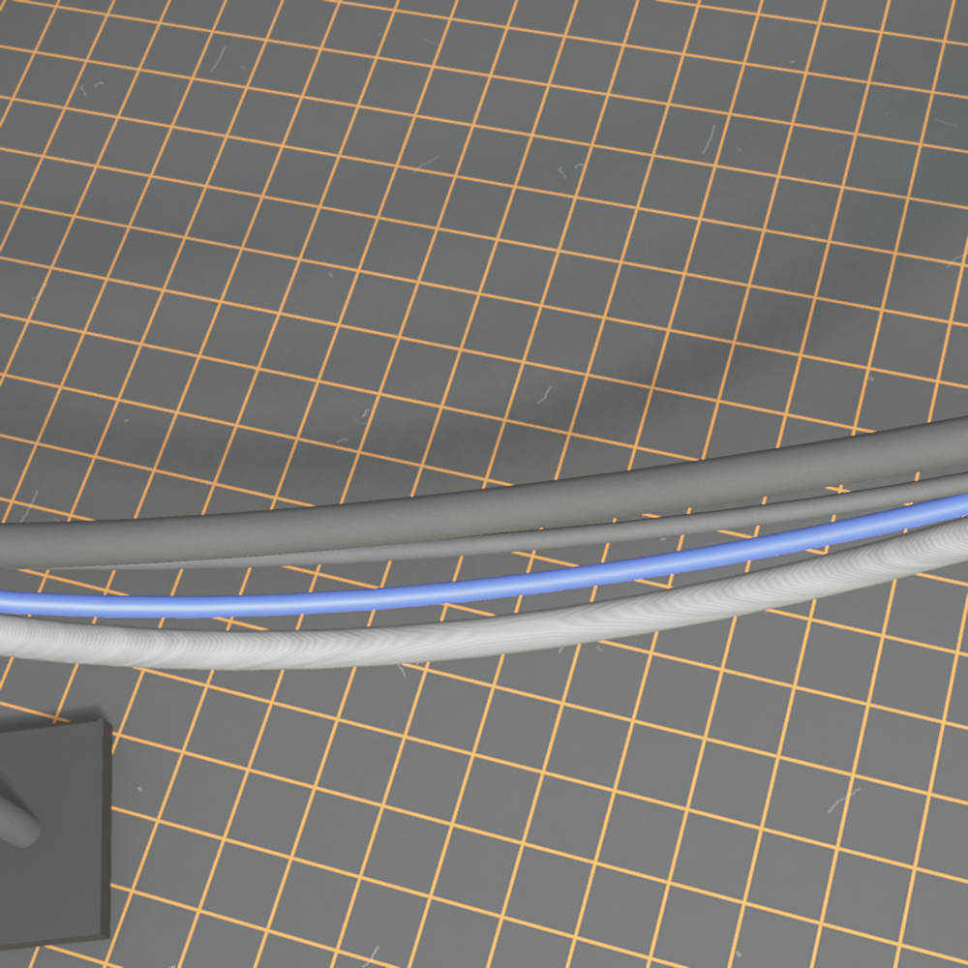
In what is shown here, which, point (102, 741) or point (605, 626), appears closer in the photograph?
point (605, 626)

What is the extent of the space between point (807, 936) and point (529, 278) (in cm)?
28.5

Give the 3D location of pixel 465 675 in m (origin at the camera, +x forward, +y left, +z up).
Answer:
(0.639, 0.007, -0.072)

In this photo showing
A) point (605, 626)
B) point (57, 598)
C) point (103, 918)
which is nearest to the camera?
point (57, 598)

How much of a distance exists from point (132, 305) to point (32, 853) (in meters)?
0.237

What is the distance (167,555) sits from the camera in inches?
15.34

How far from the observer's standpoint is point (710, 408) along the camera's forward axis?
670mm

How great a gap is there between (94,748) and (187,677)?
0.148 ft

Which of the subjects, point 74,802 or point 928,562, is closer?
point 928,562

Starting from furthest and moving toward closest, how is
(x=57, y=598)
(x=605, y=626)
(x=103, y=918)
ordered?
(x=103, y=918)
(x=605, y=626)
(x=57, y=598)

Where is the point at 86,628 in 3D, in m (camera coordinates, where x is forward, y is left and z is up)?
(0.448, 0.105, -0.038)

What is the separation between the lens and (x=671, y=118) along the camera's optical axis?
2.390 ft

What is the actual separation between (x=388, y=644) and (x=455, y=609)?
0.184m

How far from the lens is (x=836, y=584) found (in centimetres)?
44.4

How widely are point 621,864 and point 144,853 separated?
17.6cm

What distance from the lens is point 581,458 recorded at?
0.669m

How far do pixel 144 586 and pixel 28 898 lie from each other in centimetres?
12.8

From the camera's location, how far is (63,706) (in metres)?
0.656

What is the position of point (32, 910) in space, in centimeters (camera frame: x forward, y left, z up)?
(60.9, 16.1, -15.2)

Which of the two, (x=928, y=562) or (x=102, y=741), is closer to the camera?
(x=928, y=562)

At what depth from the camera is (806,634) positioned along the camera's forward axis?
24.71 inches

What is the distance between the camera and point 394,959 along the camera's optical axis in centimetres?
60.0

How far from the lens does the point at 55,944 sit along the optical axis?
2.017 ft
